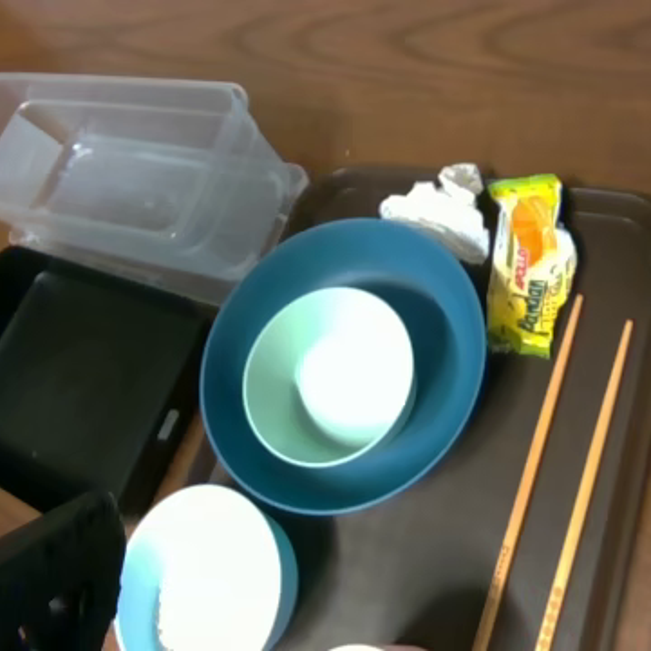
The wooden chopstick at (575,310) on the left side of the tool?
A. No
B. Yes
A
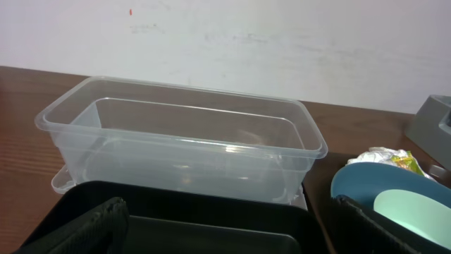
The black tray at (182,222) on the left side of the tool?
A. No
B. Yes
B
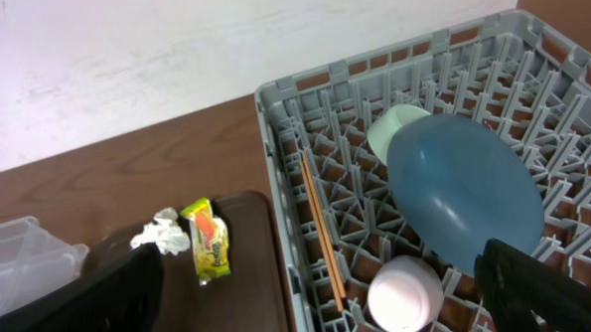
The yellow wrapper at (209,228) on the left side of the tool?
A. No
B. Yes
B
